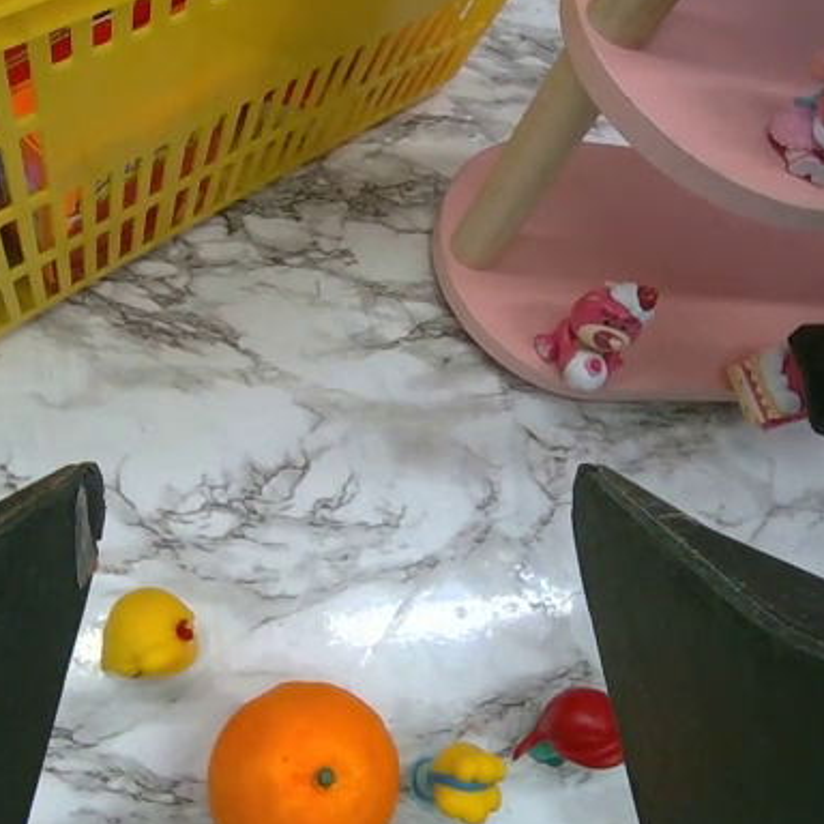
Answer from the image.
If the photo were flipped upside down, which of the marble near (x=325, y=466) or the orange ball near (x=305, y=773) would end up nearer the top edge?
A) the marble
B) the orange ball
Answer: B
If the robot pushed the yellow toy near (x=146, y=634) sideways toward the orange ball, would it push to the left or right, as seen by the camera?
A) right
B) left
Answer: A
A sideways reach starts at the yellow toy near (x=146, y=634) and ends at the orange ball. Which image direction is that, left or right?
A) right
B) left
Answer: A
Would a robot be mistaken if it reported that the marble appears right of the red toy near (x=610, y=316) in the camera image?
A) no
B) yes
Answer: B
